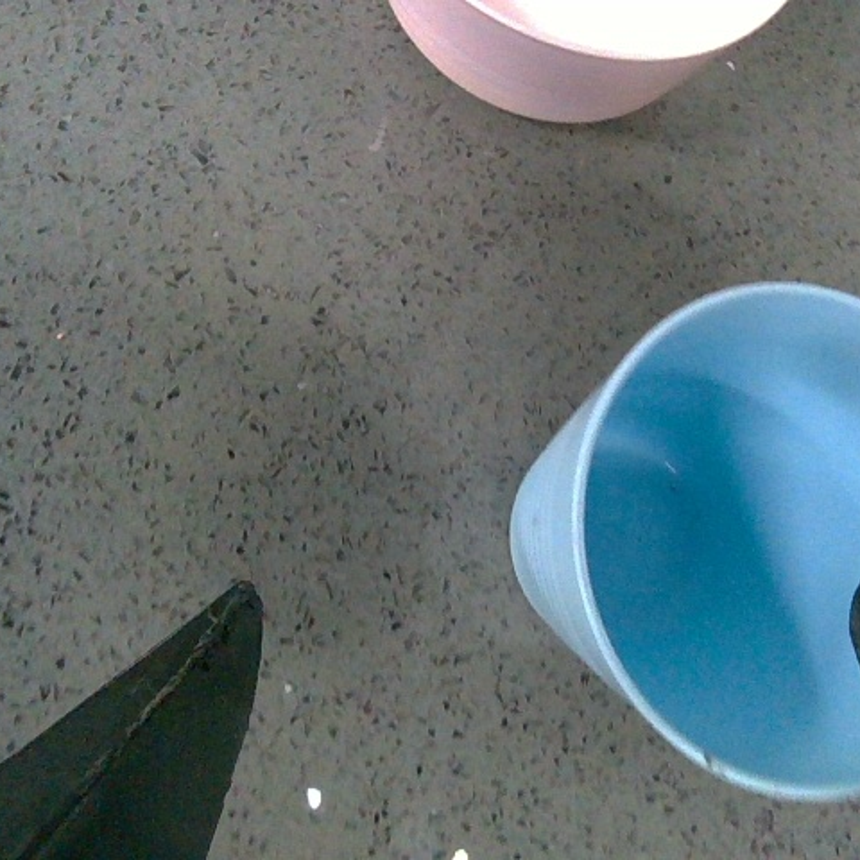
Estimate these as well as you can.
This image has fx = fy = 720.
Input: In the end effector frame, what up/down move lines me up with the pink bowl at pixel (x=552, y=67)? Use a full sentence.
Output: In the end effector frame, the vertical misalignment between the approach axis and the pink bowl at pixel (x=552, y=67) is 6.2 cm up.
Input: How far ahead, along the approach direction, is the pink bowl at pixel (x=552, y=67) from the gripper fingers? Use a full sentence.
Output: The forward distance from the fingertips along the tool axis to the pink bowl at pixel (x=552, y=67) is 10.2 cm.
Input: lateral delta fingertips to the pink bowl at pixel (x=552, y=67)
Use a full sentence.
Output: With respect to the gripper tips, the lateral displacement of the pink bowl at pixel (x=552, y=67) is 0.5 cm to the right.
